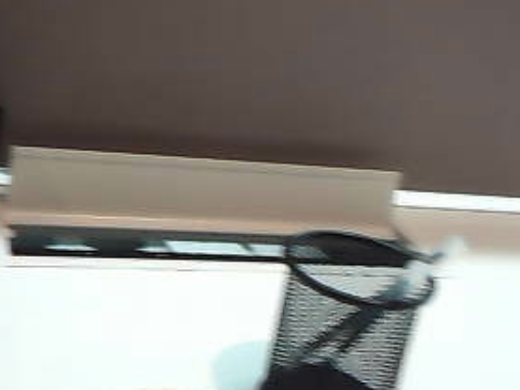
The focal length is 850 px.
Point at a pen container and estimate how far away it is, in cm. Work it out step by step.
Pixel: (328, 311)
Opposite edges: (278, 331), (404, 353)
Apparent size = sqrt((404 - 278)^2 + (353 - 331)^2) = 128 px
Actual size ≈ 7.2 cm
Distance = focal length * actual size / apparent size = 850 * 7.2 / 128 = 47.8 cm
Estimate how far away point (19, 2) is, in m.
0.71
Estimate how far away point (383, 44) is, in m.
0.81
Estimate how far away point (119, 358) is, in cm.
54.1
